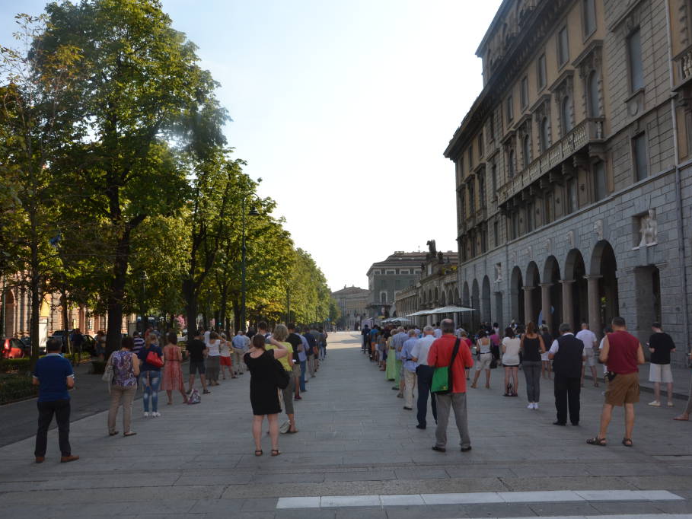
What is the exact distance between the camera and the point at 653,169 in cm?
2220

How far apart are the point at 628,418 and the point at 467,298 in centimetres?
4412

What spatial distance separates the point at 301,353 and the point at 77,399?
20.9ft

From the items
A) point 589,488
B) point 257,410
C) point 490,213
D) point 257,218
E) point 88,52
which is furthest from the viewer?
point 490,213

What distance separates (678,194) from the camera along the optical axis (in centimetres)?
2042

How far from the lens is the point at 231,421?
12371mm

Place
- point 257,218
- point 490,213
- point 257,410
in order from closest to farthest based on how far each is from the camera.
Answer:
point 257,410, point 257,218, point 490,213

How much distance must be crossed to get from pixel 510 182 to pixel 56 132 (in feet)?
85.2

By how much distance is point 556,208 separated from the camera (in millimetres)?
31935

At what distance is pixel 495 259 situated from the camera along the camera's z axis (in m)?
43.2

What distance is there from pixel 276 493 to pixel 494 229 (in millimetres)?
38896

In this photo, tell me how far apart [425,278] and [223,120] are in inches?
2045

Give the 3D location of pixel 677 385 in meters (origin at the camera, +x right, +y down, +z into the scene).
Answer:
(8.39, 3.19, 16.44)

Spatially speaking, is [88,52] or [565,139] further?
[565,139]

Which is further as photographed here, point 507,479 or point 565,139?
point 565,139

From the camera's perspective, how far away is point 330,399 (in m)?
16.0

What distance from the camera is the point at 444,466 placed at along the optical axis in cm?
795

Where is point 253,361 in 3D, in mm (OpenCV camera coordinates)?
(-1286, 1418, 8994)

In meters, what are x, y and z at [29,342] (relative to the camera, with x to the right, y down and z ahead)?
(-19.08, 4.98, 39.16)

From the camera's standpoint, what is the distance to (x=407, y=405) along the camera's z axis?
13623 millimetres

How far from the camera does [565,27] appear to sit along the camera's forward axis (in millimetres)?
30060

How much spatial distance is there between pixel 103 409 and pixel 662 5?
68.3 feet

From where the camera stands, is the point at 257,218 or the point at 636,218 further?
the point at 257,218
